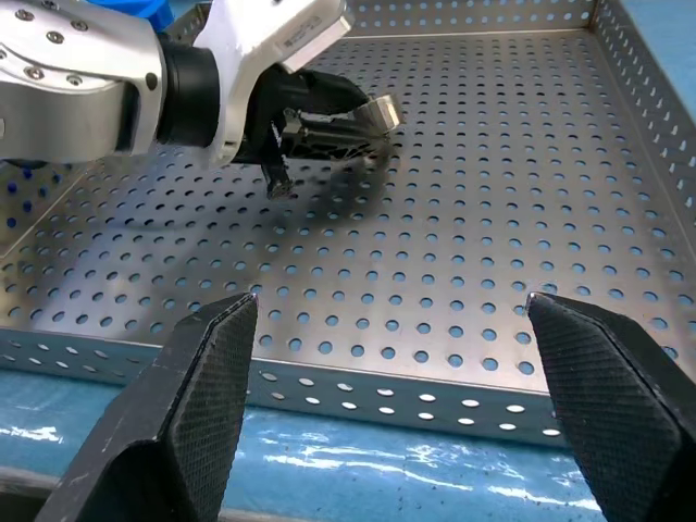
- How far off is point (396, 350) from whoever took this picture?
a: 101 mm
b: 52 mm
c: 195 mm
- c
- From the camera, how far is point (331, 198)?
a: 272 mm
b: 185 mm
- a
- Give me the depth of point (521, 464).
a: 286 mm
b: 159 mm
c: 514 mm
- b
